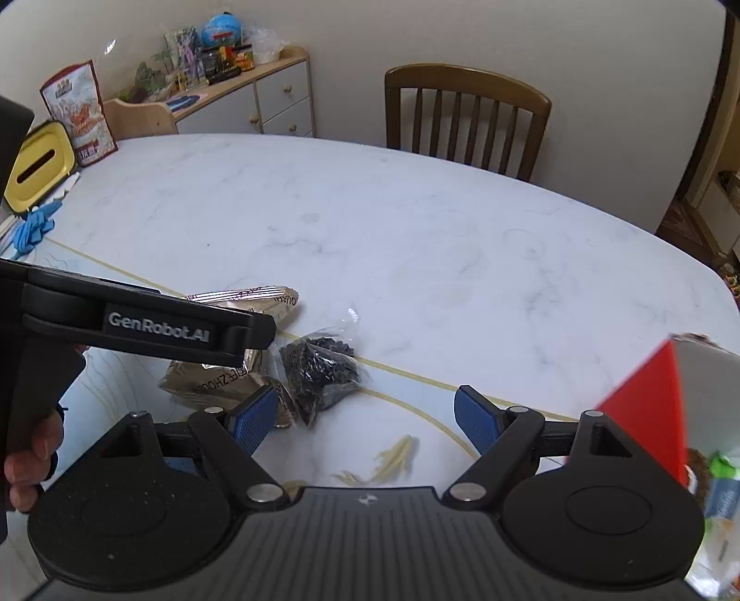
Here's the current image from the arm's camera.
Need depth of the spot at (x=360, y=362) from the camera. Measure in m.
Estimated at 0.222 m.
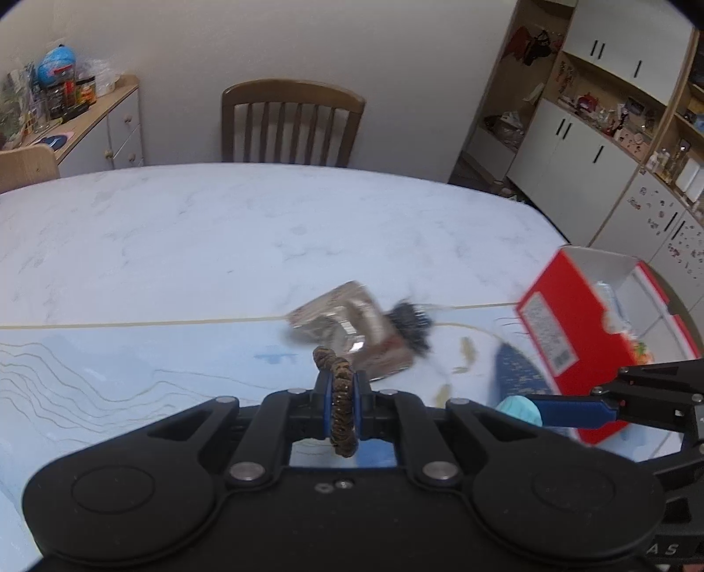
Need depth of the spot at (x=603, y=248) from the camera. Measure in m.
Estimated at 1.500 m.
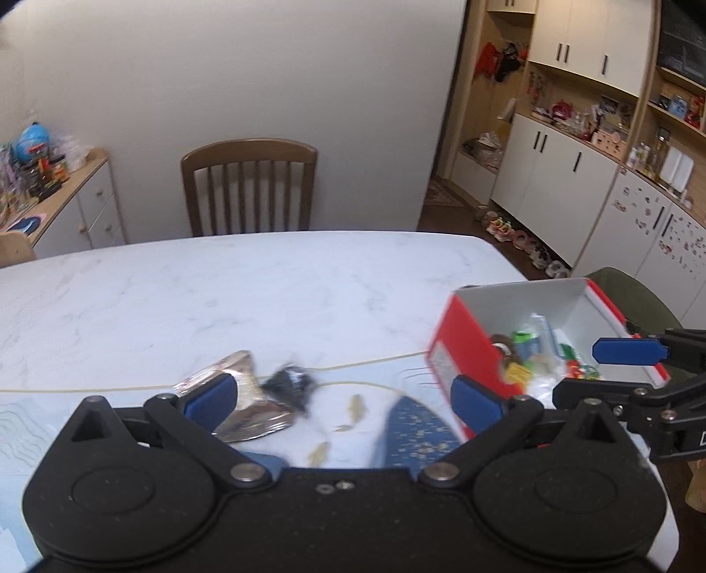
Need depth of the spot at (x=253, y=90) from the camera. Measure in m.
Estimated at 0.820 m.
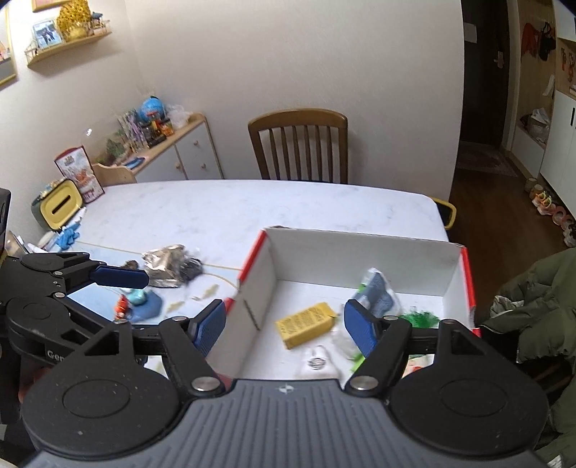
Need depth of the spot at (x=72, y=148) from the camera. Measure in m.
Estimated at 0.699 m.
